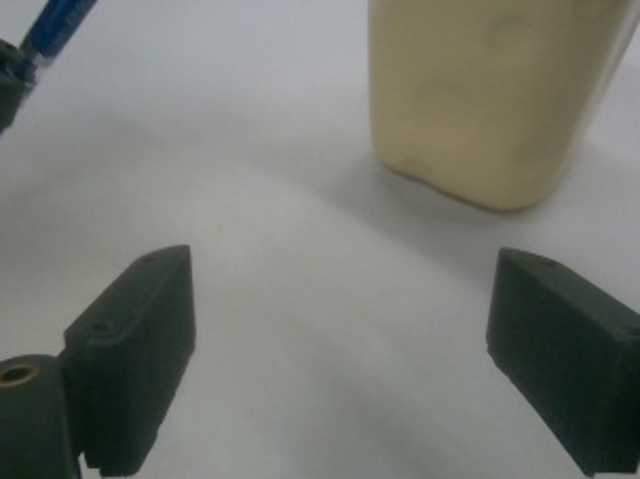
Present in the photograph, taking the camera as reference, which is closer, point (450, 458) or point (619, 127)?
point (450, 458)

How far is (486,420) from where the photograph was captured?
0.486 feet

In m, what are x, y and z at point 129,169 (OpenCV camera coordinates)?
(-0.101, -0.037, 0.238)

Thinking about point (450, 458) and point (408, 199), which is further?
point (408, 199)

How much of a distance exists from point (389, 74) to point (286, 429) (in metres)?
0.135

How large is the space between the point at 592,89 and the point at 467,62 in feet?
0.140

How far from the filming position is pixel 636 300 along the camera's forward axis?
6.78 inches

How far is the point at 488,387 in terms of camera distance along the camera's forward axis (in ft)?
0.508

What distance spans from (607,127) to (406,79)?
0.126 m

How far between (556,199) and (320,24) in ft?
0.685

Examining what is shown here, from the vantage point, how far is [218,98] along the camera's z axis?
0.906ft

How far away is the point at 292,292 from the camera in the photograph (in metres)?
0.184

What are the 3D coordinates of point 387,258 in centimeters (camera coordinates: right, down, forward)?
(2.8, 0.8, 19.2)

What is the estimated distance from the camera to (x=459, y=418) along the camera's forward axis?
0.149 m

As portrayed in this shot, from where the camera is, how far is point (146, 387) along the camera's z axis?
0.232 ft

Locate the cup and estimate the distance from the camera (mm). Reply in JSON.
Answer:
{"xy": [497, 85], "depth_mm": 155}

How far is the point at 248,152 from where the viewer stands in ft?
0.789

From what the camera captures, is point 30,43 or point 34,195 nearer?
point 30,43
